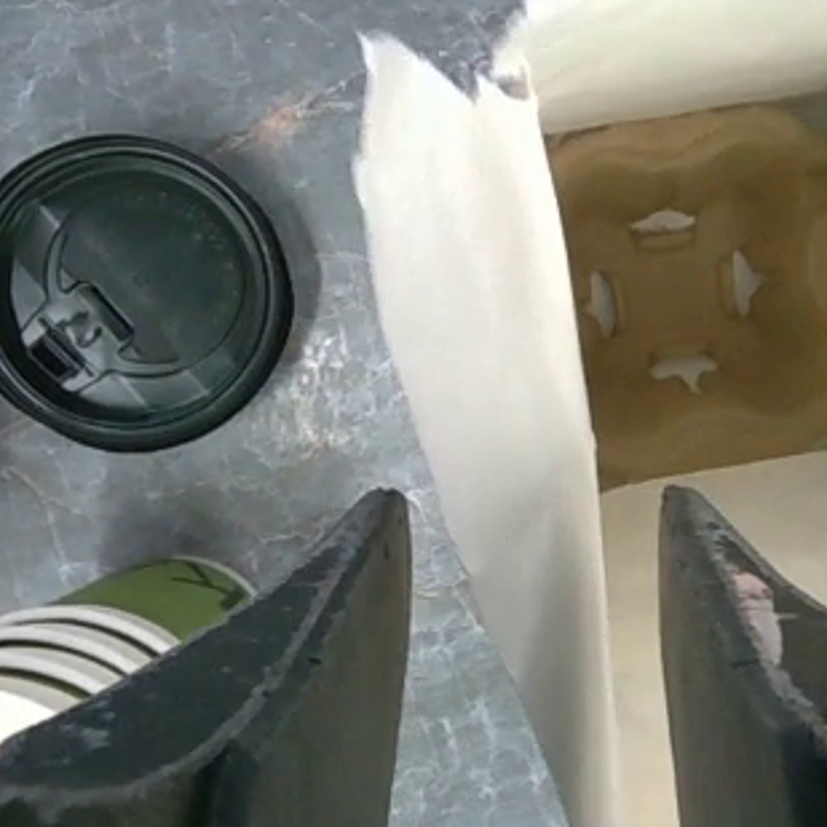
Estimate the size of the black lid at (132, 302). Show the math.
True size ~ 9.5 cm
Endpoints: (7, 177), (238, 408)
Size in the image = sqrt((238 - 7)**2 + (408 - 177)**2) = 327 px
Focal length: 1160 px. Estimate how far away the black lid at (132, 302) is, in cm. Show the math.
Depth = focal length * true size / size in the image = 1160 * 9.5 / 327 = 33.7 cm
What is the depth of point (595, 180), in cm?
35.2
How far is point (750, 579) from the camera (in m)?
0.111
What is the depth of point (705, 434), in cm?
36.5
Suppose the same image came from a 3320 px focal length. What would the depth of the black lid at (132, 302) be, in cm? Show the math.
Depth = focal length * true size / size in the image = 3320 * 9.5 / 327 = 96.5 cm
